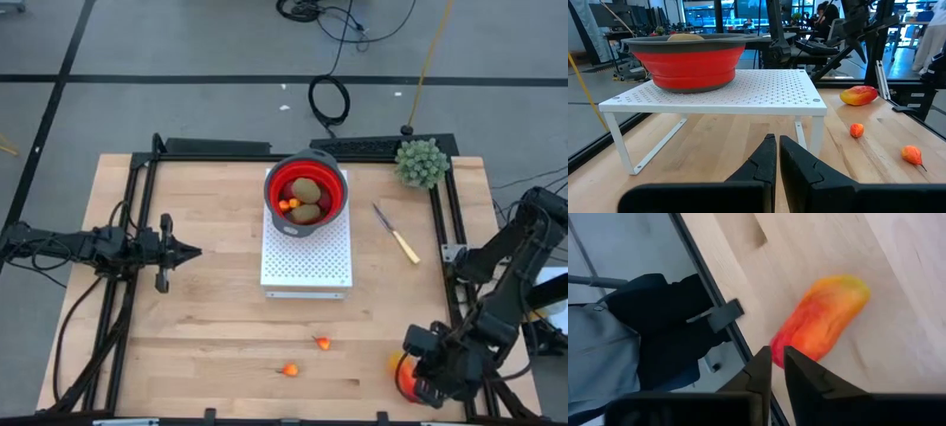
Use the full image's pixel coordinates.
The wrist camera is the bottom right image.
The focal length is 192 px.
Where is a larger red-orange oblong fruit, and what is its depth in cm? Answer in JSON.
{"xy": [822, 316], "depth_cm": 17.3}
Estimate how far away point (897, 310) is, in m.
0.186
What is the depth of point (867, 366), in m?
0.208
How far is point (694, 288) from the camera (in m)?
0.694
